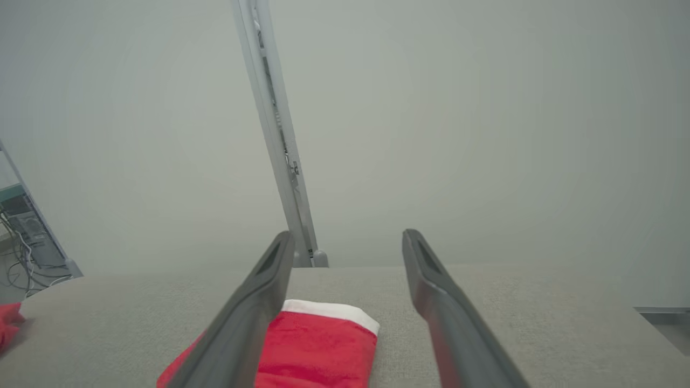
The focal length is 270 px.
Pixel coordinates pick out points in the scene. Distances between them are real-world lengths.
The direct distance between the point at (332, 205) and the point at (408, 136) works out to 24.5 centimetres.
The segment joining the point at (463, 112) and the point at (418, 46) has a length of 15.4 centimetres.
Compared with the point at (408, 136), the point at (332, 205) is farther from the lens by 10.1 centimetres.
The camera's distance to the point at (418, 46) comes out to 49.8 centimetres.
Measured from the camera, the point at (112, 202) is 79.6 centimetres away.
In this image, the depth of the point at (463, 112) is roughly 52.4 centimetres.
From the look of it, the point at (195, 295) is 39.8 centimetres from the camera.
